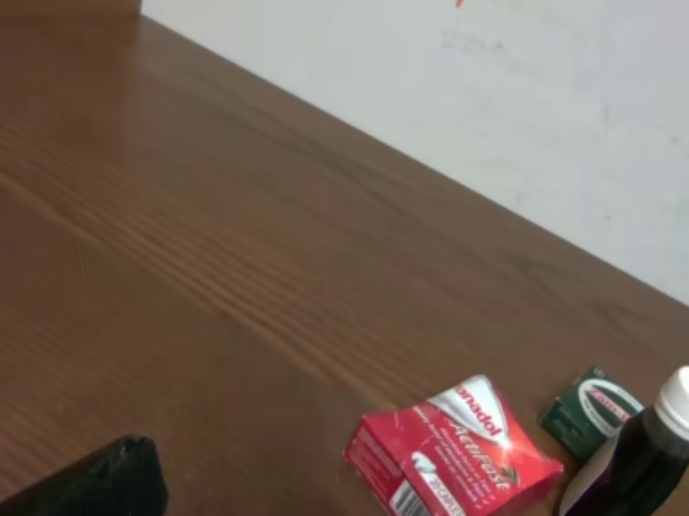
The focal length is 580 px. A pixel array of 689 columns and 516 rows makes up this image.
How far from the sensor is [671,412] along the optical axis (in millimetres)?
243

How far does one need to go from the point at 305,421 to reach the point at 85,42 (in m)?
0.503

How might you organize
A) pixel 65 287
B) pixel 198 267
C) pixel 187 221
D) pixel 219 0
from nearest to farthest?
pixel 65 287, pixel 198 267, pixel 187 221, pixel 219 0

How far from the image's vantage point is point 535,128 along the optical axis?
1.869 ft

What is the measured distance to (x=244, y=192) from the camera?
481 millimetres

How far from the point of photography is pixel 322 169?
22.12 inches

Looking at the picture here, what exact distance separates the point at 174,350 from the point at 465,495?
170 mm

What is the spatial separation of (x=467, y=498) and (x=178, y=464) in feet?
0.426

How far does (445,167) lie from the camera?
0.635m

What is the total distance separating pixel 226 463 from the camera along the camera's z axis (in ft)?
0.915

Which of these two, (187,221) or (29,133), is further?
(29,133)

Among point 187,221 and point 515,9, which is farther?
point 515,9

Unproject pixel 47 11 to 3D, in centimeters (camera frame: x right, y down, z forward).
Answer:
(-30.4, -25.6, 64.8)

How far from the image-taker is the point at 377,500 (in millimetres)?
283

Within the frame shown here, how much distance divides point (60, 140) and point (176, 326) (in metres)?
0.211

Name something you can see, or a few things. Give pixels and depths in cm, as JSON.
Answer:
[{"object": "green packet", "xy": [593, 407], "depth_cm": 34.4}, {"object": "red box", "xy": [458, 461], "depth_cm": 26.8}, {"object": "white wall", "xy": [655, 113], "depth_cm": 50.8}, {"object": "bottle", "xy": [636, 479], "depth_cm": 25.5}]

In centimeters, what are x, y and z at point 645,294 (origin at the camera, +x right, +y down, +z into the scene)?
(30.4, 3.7, 55.5)

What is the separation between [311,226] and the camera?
47.0 cm
